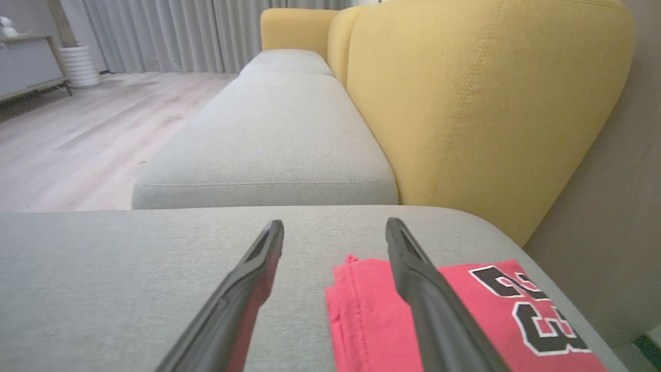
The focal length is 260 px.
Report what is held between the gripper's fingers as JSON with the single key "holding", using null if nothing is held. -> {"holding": null}
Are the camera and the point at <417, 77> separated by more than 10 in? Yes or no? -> yes
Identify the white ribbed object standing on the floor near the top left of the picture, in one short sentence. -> It is a white plant pot with a trunk rising from it.
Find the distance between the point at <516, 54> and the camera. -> 13.6 in
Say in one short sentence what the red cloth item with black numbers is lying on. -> The red cloth item is lying on a grey sofa seat.
